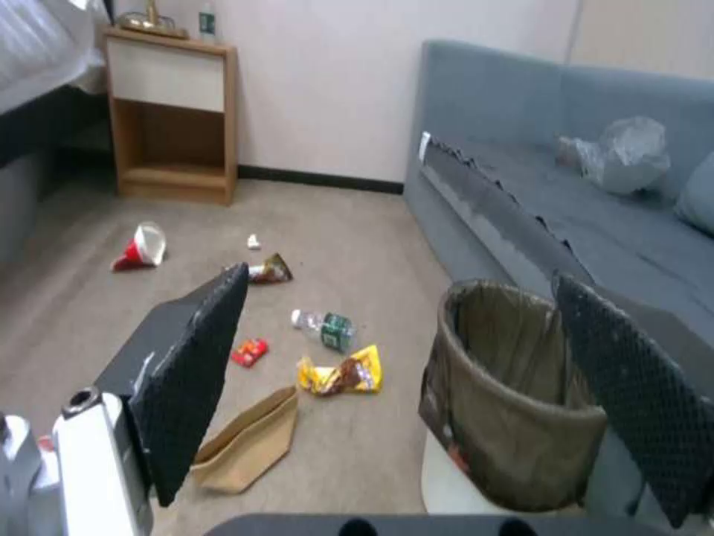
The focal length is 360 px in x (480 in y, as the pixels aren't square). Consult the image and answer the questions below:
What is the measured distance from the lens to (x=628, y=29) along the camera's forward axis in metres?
1.416

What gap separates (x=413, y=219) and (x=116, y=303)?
3.748 ft

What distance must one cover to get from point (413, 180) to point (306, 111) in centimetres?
53.4

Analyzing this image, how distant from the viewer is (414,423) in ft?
2.374

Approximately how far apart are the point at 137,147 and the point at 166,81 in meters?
0.292

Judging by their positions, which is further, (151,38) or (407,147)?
(407,147)

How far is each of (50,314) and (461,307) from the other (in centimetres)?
85.5

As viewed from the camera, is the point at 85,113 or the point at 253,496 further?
the point at 85,113

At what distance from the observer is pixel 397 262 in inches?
49.66

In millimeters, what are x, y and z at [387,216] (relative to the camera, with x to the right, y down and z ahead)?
(130, -179, 1575)

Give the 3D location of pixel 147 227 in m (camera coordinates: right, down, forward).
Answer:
(-0.565, -0.090, 0.975)

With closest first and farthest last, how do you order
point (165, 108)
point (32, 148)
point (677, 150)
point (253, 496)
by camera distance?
point (253, 496)
point (32, 148)
point (677, 150)
point (165, 108)

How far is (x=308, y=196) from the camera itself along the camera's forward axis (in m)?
1.606

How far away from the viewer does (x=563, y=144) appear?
1269 mm

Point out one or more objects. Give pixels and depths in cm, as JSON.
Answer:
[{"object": "trash can", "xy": [512, 402], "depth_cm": 39.9}]

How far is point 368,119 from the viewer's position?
167.2 centimetres

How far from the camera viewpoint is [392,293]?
1.096m

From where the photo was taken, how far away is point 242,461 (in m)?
0.573
